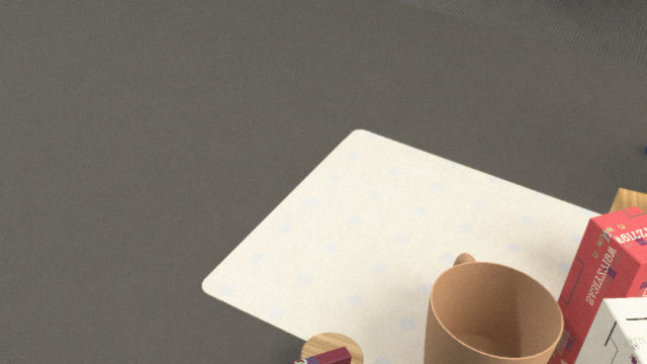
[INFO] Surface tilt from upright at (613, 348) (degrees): 0
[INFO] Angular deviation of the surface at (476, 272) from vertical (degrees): 3
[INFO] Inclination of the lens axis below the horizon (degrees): 36
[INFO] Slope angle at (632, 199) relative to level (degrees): 0
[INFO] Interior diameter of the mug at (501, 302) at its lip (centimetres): 8.3
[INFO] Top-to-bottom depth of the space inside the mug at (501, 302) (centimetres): 6.5
